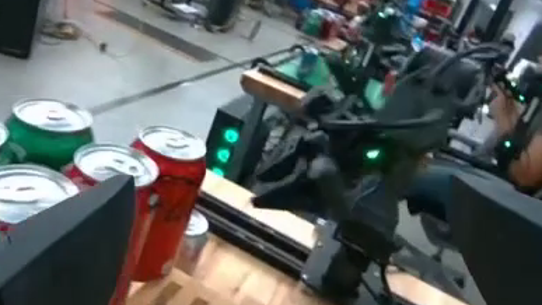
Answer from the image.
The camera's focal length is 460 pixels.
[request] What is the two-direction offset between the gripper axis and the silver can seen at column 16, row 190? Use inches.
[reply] left: 5.5 inches, down: 2.6 inches
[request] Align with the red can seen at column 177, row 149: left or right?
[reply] left
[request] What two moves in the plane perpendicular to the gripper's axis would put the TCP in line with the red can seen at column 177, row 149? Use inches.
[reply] left: 2.8 inches, down: 3.5 inches
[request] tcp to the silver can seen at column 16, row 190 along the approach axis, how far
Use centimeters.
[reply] ~11.8 centimeters
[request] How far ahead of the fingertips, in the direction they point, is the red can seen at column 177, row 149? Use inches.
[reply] ~8.9 inches
